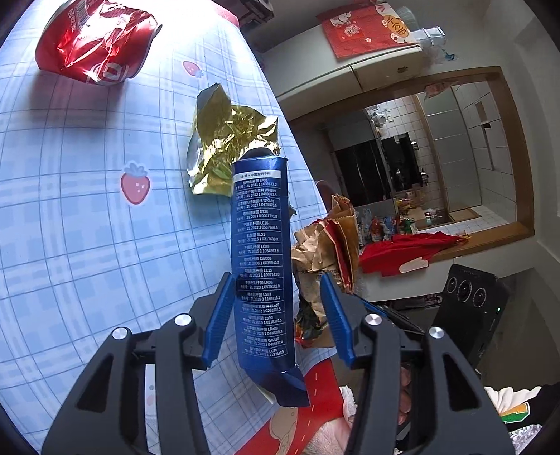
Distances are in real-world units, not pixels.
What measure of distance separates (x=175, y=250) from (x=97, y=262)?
0.06 meters

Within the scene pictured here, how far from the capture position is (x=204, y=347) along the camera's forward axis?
6.6cm

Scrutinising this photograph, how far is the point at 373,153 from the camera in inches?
112.58

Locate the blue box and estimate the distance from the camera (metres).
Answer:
(261, 252), 0.118 metres

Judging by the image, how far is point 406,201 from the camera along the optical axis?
2.96 metres

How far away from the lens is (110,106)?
0.356ft

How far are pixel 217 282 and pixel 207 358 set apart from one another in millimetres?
114

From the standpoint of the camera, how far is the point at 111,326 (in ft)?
0.31

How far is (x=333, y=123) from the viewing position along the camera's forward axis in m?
2.96

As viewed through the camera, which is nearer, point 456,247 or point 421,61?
point 421,61

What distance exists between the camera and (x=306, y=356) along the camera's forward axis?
0.26 metres

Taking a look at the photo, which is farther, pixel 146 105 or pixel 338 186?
pixel 338 186

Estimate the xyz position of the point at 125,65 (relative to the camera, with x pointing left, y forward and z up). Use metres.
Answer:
(0.106, 0.091, 0.110)

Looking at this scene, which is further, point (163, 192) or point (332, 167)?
point (332, 167)

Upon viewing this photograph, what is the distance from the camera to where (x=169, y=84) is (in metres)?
0.16

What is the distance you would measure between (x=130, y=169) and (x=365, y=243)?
9.204 feet

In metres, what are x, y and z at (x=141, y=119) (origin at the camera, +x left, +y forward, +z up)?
(0.109, 0.133, 0.084)

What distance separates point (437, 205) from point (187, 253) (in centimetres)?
394.9
